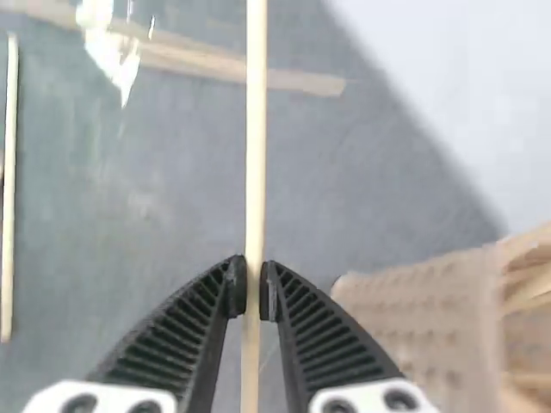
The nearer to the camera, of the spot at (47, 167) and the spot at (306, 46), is the spot at (47, 167).
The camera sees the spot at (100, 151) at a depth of 276 millimeters.
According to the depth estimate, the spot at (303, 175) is 315 millimeters from the camera.
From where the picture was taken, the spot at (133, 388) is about 76 millimeters away.
